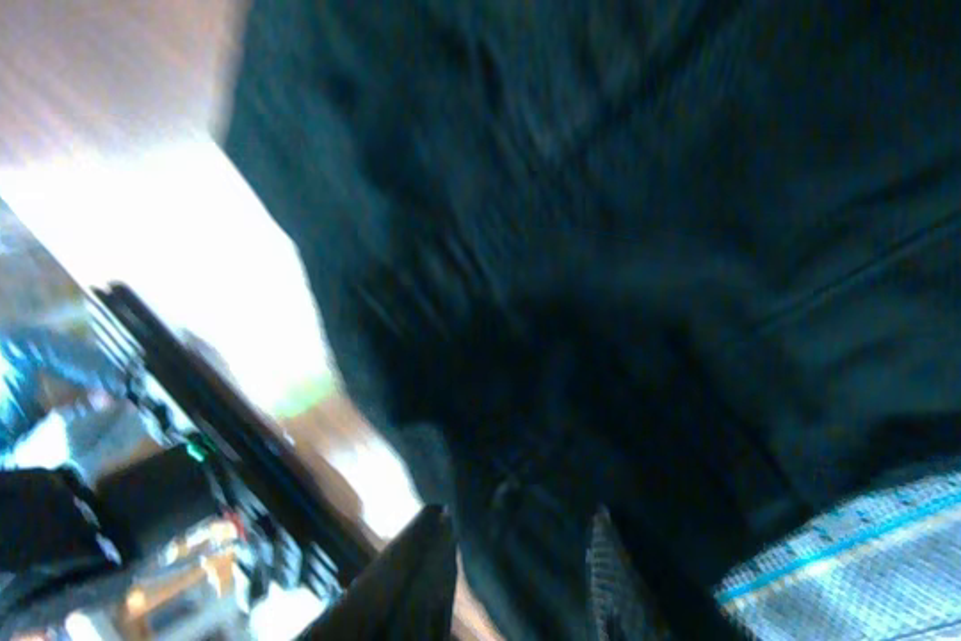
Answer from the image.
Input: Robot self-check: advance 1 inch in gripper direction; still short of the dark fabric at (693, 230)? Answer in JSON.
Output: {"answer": true}
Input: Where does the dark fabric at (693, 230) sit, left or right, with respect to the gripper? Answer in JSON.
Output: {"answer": "right"}
